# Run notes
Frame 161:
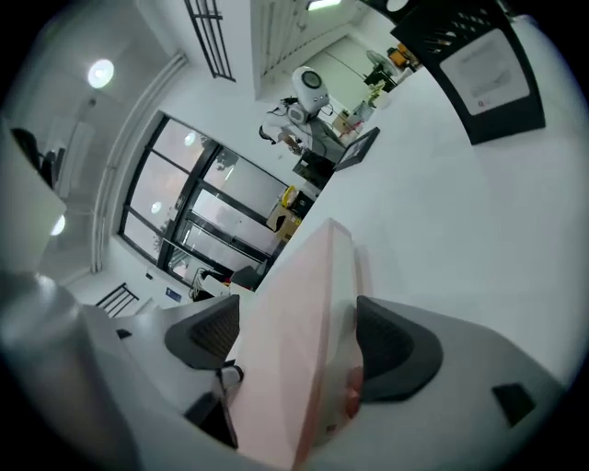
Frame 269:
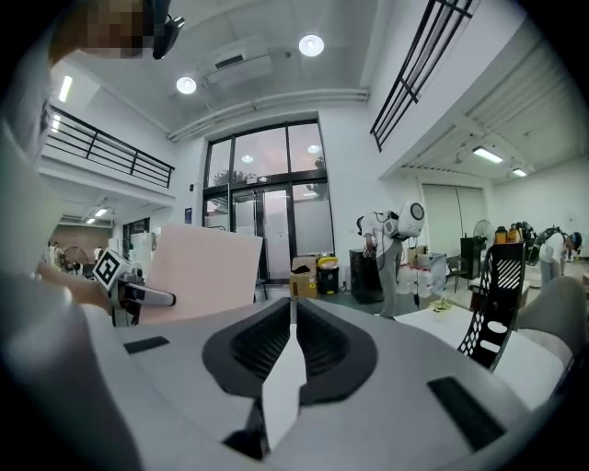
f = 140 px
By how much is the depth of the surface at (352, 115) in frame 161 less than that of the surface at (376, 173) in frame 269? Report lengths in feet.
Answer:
2.0 ft
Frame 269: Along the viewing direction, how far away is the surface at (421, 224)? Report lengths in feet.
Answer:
3.8 ft
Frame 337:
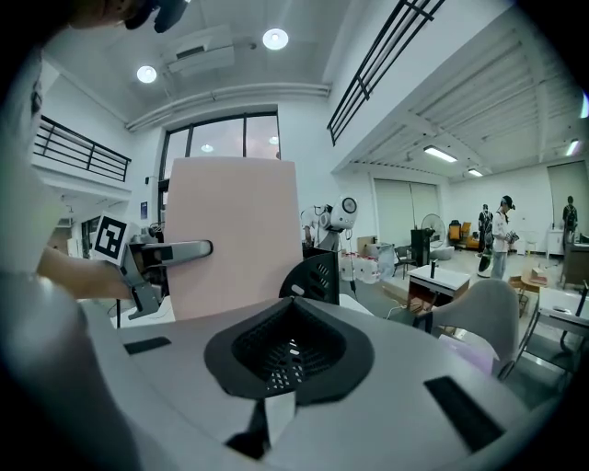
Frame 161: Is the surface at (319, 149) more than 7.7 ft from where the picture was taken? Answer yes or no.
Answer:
No
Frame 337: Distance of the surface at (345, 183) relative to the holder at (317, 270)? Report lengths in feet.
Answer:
11.4 ft
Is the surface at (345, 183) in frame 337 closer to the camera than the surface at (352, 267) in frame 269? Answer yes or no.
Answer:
No
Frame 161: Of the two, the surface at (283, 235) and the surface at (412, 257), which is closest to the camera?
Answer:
The surface at (412, 257)
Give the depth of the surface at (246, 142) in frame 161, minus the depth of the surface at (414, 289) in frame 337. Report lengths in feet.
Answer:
3.8 ft
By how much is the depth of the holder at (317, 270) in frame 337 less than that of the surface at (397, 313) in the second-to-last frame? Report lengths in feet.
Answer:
4.3 ft
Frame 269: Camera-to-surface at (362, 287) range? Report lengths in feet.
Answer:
6.4 ft
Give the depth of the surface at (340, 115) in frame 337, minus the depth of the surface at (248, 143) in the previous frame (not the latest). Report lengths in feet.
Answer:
-3.8 ft
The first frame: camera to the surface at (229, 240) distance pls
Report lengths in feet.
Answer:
10.1 ft
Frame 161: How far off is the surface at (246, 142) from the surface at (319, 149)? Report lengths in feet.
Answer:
6.5 ft
